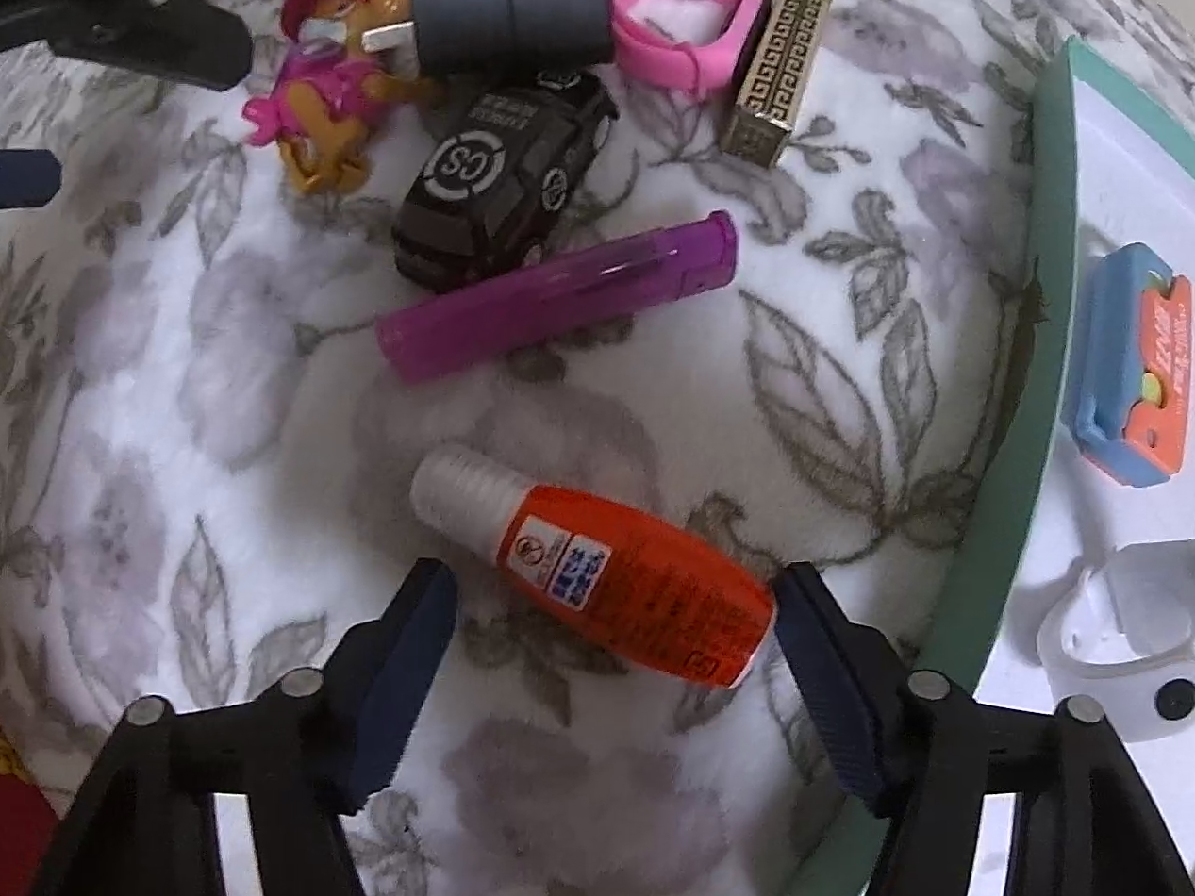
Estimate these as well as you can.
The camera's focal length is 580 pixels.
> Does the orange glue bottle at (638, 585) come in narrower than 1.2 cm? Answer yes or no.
no
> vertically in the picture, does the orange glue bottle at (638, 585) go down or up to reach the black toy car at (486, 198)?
up
